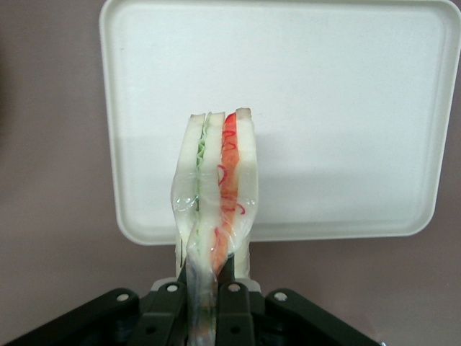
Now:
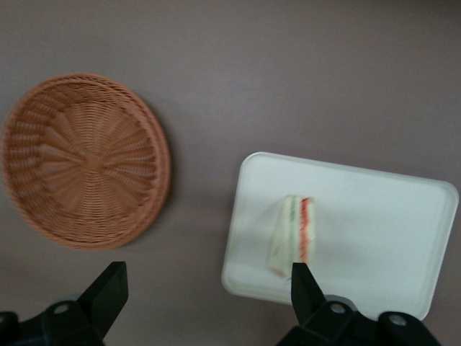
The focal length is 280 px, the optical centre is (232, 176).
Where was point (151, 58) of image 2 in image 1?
out of view
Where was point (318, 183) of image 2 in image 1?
[238, 37]
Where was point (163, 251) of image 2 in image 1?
[11, 203]
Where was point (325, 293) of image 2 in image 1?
[283, 217]
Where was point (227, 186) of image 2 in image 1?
[87, 69]
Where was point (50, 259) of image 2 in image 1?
out of view
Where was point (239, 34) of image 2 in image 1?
out of view
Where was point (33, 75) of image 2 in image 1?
out of view
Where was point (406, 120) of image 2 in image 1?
out of view
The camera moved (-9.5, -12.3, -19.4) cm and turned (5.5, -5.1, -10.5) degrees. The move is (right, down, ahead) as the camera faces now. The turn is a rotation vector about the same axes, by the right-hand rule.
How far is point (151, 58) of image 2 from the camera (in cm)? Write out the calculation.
Match in image 1: out of view, so can't triangulate
Depth by eye ≈ 48.6 cm
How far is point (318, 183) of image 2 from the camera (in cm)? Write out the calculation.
Match in image 1: (238, 37)
Lens distortion: small
Corrected for the turn = (238, 37) rotated by (-5.5, 5.1, 10.5) degrees = (284, 73)
Disparity in y = 73 - 183 = -110 px
Pixels from centre = 73 - 176 = -103 px
Depth = (focal length * move down - pixels from centre * move ahead) / disparity = (280 * (-12.3) - (-103) * (-19.4)) / (-110) = (-3444 - 1998.2) / (-110) = -5442.2 / (-110) = 49.5 cm
